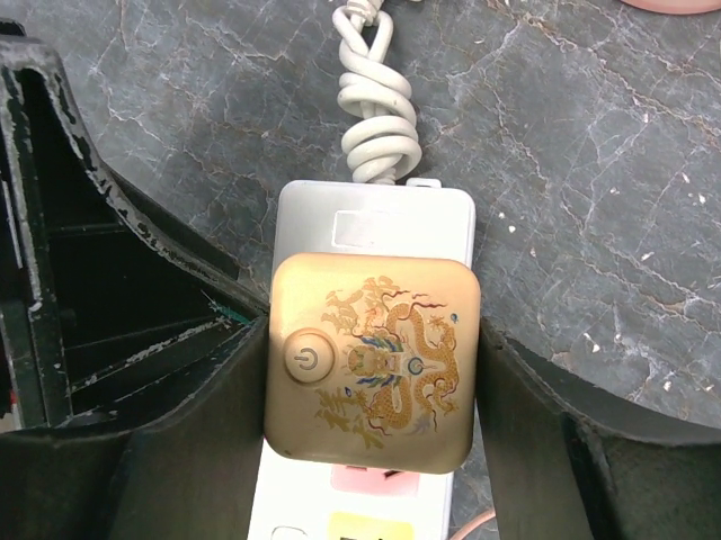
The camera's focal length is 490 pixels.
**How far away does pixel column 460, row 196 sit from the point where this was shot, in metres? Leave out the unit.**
0.183

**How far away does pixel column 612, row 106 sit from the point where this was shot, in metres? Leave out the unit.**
0.202

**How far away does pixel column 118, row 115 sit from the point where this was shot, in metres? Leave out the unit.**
0.247

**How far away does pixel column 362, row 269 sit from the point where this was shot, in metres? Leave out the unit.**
0.127

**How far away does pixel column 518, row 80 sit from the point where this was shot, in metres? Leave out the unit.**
0.211

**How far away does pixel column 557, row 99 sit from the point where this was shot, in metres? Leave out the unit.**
0.207

